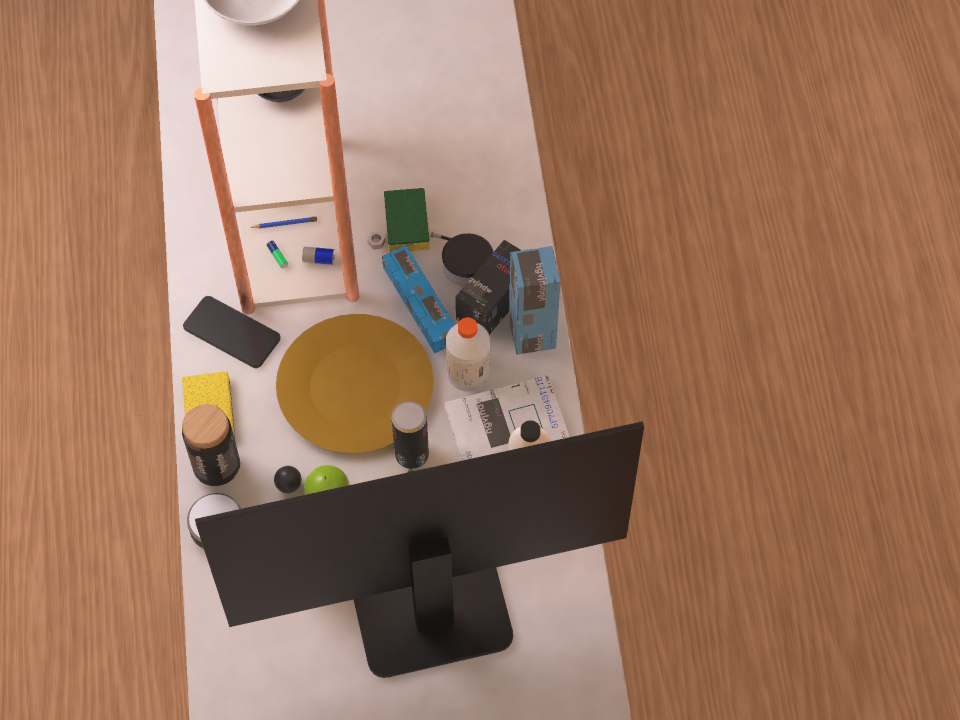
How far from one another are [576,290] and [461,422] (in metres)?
0.943

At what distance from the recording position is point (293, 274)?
3.152m

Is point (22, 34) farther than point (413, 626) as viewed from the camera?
Yes

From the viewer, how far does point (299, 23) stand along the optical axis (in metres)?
2.684

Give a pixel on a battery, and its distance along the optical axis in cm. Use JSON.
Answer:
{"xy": [277, 254], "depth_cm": 315.4}

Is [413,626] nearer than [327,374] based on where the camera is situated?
Yes

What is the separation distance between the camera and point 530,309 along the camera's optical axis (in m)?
2.974

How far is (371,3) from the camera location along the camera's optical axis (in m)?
3.439

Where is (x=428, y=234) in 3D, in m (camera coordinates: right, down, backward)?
(-0.085, -0.206, -3.169)

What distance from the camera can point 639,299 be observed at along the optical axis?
3.893 meters

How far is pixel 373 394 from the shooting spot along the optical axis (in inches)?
120.33

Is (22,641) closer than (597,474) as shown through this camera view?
No

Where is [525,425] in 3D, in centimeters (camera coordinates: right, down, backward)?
(6.7, 9.7, -285.7)

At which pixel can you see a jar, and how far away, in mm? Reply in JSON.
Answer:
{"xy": [210, 445], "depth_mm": 2863}

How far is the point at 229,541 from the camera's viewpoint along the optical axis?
2.488 meters

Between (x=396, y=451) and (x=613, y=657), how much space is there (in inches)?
18.01

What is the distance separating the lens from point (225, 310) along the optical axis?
312.6cm

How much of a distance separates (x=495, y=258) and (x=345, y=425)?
36.2 centimetres

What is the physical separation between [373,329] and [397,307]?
62 mm
